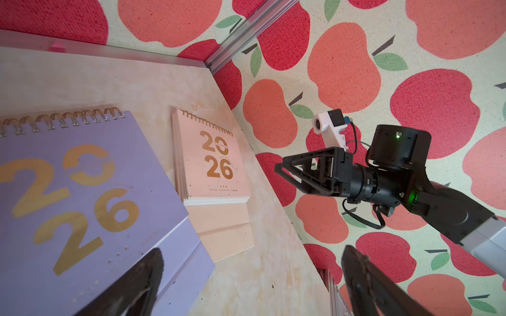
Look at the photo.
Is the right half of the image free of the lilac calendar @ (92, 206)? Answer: Yes
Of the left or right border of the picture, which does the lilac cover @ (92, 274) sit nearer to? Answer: Left
